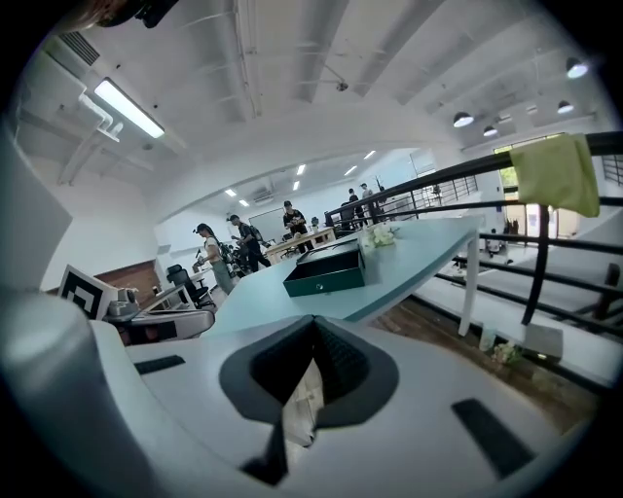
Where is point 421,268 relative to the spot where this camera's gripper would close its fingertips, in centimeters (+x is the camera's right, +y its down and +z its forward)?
(28.6, 0.3, 21.8)

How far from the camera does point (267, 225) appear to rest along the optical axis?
4416mm

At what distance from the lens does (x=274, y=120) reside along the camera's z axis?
2.373 metres

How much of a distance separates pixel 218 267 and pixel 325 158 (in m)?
2.906

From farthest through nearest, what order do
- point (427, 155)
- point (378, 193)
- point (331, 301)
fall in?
1. point (427, 155)
2. point (378, 193)
3. point (331, 301)

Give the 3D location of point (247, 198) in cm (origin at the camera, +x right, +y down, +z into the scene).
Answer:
(-240.0, -179.3, 508.3)

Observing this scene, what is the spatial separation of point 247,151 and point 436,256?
3.168m

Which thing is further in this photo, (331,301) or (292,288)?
(292,288)

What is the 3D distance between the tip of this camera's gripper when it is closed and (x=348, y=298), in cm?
25.7

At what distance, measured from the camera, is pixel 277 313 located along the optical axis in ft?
1.214

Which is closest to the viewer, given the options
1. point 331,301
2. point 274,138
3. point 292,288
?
point 331,301

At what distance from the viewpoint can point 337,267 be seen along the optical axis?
50.2 centimetres

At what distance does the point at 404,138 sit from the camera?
2.939m

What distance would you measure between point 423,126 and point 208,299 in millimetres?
7530

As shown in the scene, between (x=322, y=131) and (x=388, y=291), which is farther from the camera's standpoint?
(x=322, y=131)

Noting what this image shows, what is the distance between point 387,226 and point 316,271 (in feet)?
1.206

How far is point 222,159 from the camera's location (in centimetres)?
230.8

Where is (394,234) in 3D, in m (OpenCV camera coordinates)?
(0.421, -0.063, 0.698)

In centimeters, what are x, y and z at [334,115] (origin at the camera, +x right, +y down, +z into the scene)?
(47.8, -288.5, 257.3)

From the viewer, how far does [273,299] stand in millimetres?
471

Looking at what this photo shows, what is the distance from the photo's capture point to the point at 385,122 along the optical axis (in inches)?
109.87

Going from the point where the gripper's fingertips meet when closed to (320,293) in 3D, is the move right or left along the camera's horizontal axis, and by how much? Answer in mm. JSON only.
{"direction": "right", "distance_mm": 30}

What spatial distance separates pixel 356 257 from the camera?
467 mm

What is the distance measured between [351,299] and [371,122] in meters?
4.123

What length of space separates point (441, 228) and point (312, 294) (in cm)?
61.7

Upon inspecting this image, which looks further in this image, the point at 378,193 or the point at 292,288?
the point at 378,193

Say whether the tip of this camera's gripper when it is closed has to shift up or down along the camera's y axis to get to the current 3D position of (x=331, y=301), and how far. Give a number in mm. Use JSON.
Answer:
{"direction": "down", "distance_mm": 80}
